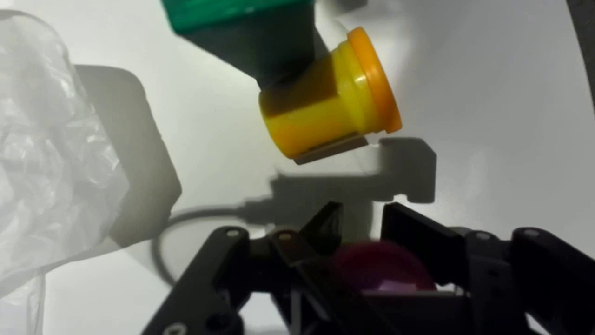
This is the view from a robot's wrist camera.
Query: If I'm looking through this camera, how far away is the orange lid near [375, 82]? Answer in cm. A rough figure will do. Just the number.
Result: 14
Query: If I'm looking through this camera, how far away is the spot at pixel [280, 24]? Answer in cm. A rough figure will do. Just the number.
Result: 9
Query: If I'm looking through this camera, how far away is the spot at pixel [212, 90]? Answer in cm. A rough figure will do. Just the number.
Result: 19
Query: If I'm looking through this camera, how far away is the spot at pixel [56, 113]? Answer in cm. A rough figure will do. Just the number.
Result: 15
Query: If I'm looking through this camera, how far away is the spot at pixel [64, 149]? Answer in cm. A rough figure will do. Just the number.
Result: 15
Query: If I'm looking through this camera, how far away is the spot at pixel [195, 271]? Answer in cm. A rough figure will do. Just the number.
Result: 10
Query: What's the distance from my viewpoint to the spot at pixel [322, 101]? Answer in cm. A rough figure will do. Just the number.
Result: 15
